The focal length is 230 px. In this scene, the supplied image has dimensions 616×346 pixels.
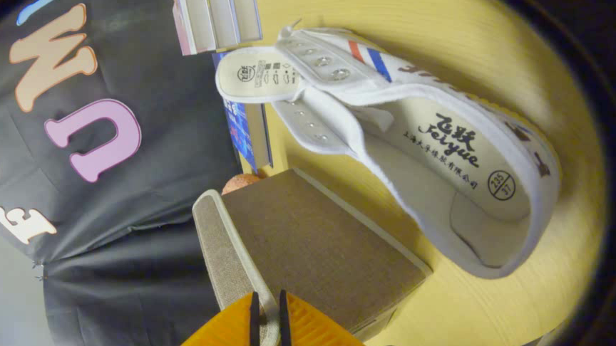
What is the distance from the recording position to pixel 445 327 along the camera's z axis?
0.157m

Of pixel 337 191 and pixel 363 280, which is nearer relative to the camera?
pixel 363 280

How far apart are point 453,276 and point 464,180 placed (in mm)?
110

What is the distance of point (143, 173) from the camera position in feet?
2.325

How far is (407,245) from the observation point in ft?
0.662

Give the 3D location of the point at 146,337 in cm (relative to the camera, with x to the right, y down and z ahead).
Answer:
(-50.7, 60.2, 43.1)

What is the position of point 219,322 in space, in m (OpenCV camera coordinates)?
(-0.041, 0.082, 0.085)

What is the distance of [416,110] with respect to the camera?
0.124 meters

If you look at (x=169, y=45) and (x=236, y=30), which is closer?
(x=236, y=30)

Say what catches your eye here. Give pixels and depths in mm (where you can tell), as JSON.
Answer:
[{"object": "storage box lid", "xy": [229, 253]}, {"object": "brown storage box", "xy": [322, 246], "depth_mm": 204}, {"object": "yellow table", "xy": [451, 18]}]

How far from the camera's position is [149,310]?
51.4cm

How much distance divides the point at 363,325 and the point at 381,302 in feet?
0.078

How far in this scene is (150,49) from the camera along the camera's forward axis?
505 millimetres

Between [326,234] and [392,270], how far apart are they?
0.076 metres

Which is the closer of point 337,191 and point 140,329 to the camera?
point 337,191

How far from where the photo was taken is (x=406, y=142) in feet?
0.458

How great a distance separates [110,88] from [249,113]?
541 mm

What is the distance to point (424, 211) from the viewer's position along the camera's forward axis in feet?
0.325
